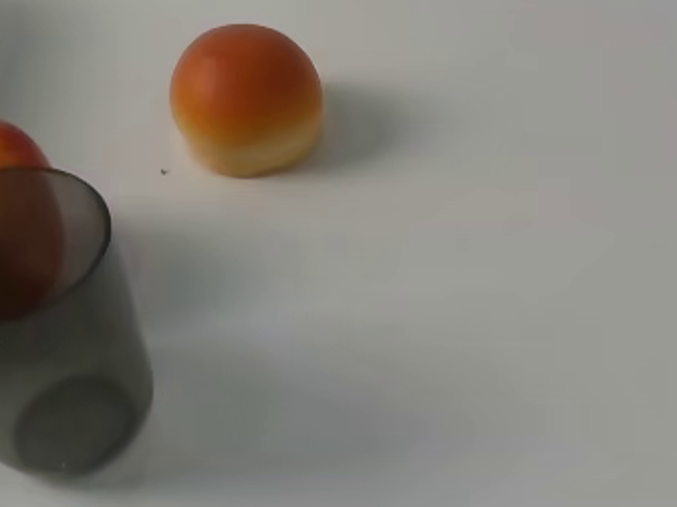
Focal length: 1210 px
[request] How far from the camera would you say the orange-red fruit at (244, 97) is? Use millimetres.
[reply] Around 515 mm.
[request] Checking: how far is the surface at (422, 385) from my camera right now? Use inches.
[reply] 17.9 in or so.
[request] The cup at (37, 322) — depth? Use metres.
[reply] Somewhere near 0.366 m.
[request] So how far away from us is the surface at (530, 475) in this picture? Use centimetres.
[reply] 42.3 cm, roughly.
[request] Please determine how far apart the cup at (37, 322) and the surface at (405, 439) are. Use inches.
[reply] Roughly 5.6 in.
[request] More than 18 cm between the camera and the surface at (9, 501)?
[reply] Yes.
